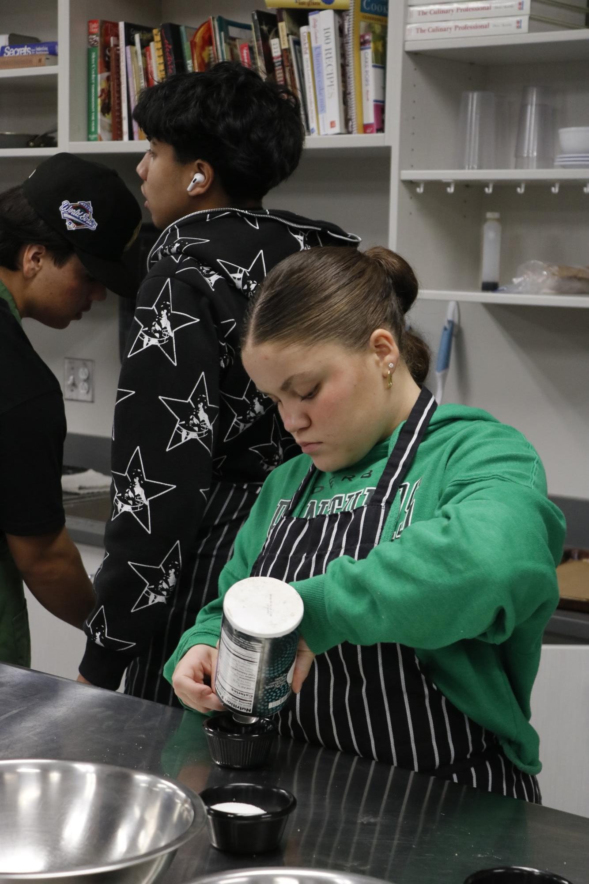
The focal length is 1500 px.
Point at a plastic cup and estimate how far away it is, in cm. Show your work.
Position in the image: (535, 130)
Opposite edges: (534, 168), (538, 86)
Apparent size = sqrt((538 - 534)**2 + (168 - 86)**2) = 82 px
True size ~ 15.2 cm
Depth = focal length * true size / apparent size = 1500 * 15.2 / 82 = 278.0 cm
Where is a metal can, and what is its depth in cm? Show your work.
Position in the image: (257, 646)
Opposite edges: (248, 720), (267, 577)
Apparent size = sqrt((267 - 248)**2 + (720 - 577)**2) = 144 px
True size ~ 15.3 cm
Depth = focal length * true size / apparent size = 1500 * 15.3 / 144 = 159.4 cm
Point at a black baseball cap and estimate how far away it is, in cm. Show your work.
Position in the image: (89, 215)
Opposite edges: (48, 158), (137, 287)
Apparent size = sqrt((137 - 48)**2 + (287 - 158)**2) = 157 px
True size ~ 24.8 cm
Depth = focal length * true size / apparent size = 1500 * 24.8 / 157 = 236.9 cm
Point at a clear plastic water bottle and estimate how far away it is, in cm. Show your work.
Position in the image: (491, 253)
Opposite edges: (489, 291), (492, 212)
Apparent size = sqrt((492 - 489)**2 + (291 - 212)**2) = 79 px
True size ~ 15.3 cm
Depth = focal length * true size / apparent size = 1500 * 15.3 / 79 = 290.5 cm
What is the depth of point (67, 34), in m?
3.284
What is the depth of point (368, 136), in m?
2.862
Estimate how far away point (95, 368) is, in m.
3.811
